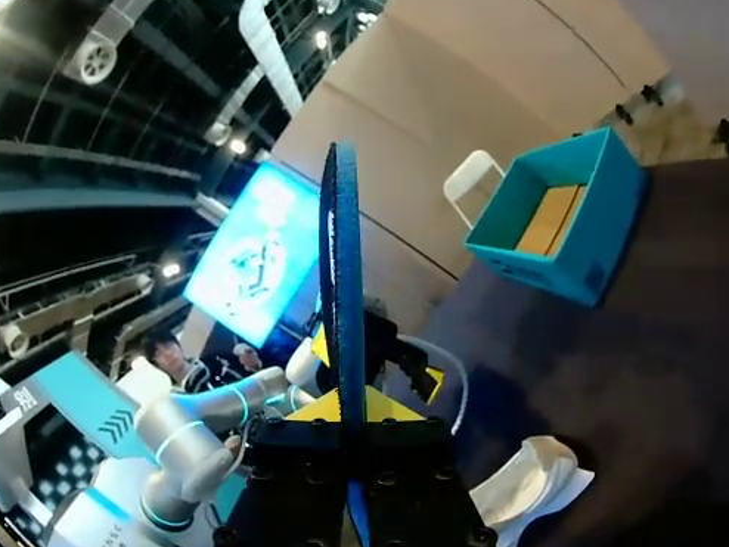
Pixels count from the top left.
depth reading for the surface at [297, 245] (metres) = 1.89
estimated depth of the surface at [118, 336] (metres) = 4.88
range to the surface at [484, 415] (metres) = 0.53
